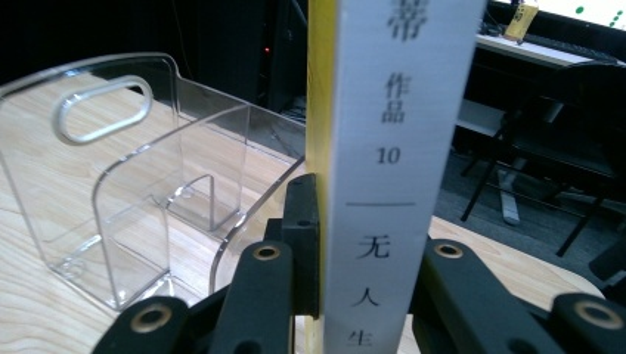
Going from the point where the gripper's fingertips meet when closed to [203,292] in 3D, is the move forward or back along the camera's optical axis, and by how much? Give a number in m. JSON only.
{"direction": "forward", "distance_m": 0.148}

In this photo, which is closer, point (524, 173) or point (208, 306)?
point (208, 306)

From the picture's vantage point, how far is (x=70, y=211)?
245mm

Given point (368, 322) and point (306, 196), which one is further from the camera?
point (306, 196)

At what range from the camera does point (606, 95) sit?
3.942 ft

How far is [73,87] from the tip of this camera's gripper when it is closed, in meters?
0.201

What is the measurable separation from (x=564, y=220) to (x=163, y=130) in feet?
6.485

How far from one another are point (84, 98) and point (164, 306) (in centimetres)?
21.4

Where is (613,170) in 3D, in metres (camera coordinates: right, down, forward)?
(1.201, -0.025, 1.272)

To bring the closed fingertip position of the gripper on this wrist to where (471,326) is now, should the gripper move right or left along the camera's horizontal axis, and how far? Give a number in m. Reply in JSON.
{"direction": "right", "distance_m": 0.017}

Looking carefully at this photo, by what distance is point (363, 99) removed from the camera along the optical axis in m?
0.047

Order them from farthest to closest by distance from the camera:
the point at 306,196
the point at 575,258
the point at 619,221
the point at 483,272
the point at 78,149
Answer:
the point at 619,221 > the point at 575,258 > the point at 78,149 > the point at 306,196 > the point at 483,272

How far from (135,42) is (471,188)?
1756mm

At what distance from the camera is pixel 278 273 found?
0.214 feet

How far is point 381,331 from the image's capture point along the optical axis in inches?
2.84

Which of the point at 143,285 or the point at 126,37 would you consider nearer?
the point at 143,285

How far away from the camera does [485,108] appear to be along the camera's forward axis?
1702 millimetres

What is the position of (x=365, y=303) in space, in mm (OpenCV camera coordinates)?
(11, 27, 68)

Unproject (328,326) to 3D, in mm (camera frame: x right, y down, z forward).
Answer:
(4, 33, 71)

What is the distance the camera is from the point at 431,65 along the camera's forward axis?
45 millimetres

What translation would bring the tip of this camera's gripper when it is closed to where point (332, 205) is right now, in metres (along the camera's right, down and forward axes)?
(-0.005, -0.001, -0.056)

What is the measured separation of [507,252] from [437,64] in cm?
40.5

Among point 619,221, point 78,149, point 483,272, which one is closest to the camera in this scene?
point 483,272

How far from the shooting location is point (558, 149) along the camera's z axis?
4.387 feet

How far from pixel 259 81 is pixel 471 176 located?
4.217 feet

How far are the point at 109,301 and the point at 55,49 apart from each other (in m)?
1.257

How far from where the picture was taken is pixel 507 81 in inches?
62.10
